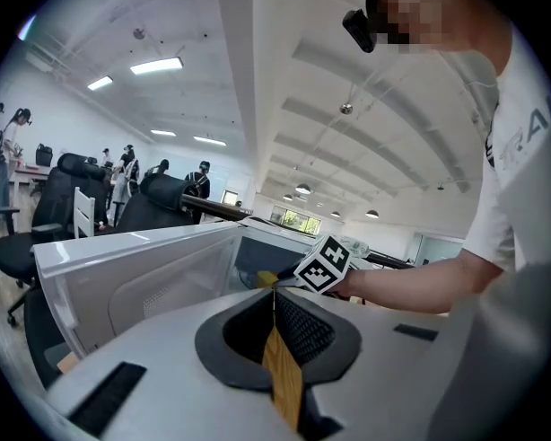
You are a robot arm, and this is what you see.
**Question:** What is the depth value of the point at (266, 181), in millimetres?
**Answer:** 5654

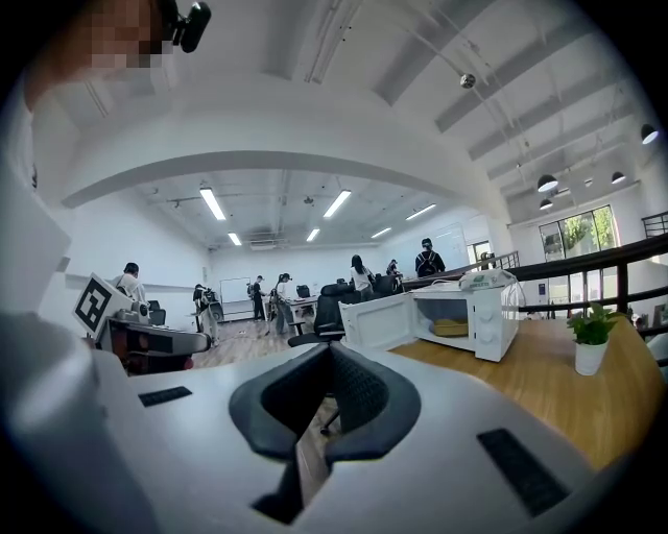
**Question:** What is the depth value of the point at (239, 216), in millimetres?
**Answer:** 4104

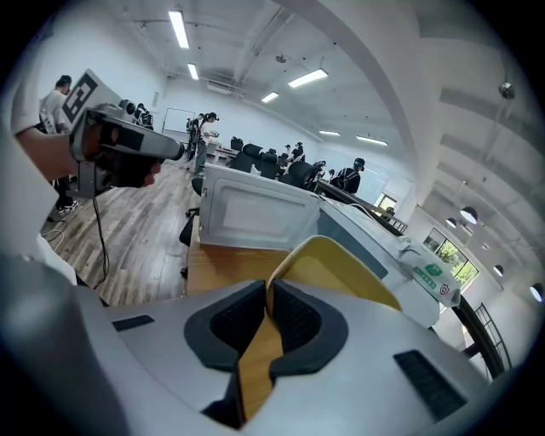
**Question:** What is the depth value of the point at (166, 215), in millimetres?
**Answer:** 1425

